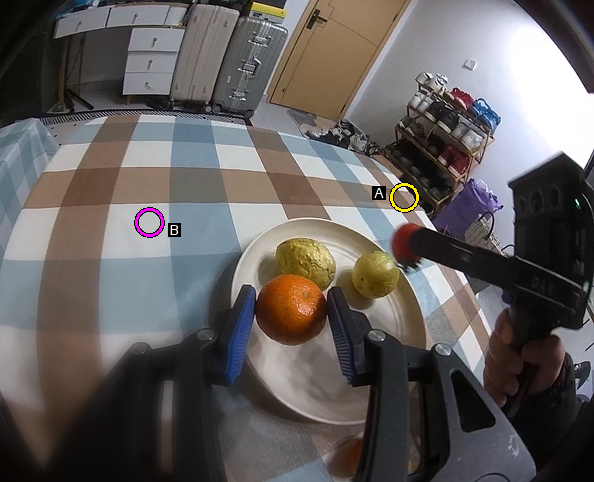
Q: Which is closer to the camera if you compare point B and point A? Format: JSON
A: {"result": "point B"}
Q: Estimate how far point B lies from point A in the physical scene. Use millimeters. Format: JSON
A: {"result_mm": 563}
